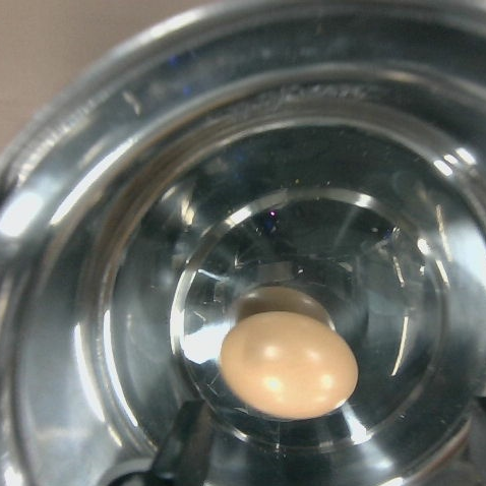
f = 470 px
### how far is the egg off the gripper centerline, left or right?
left: 0.7 in

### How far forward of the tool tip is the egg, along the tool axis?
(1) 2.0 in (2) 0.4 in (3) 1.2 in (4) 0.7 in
(3) 1.2 in

